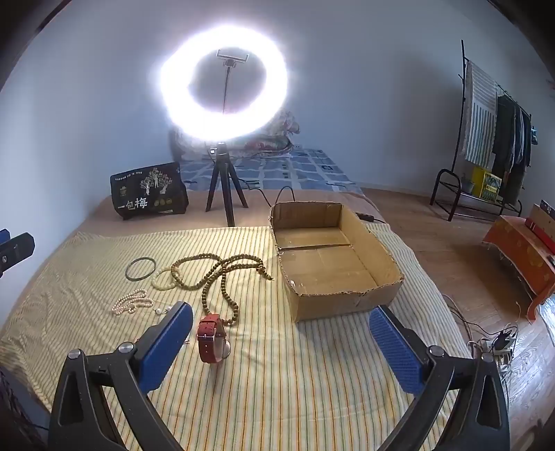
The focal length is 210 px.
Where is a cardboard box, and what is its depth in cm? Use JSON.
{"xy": [336, 266], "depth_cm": 37.5}
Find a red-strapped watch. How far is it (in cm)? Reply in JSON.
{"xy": [214, 348], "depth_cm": 20.3}
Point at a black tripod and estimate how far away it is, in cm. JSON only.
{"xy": [224, 168], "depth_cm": 47.4}
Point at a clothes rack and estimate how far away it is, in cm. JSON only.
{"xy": [432, 201], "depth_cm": 159.0}
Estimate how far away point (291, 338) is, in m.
0.261
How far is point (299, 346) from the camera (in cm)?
25.0
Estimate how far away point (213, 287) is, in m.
0.331
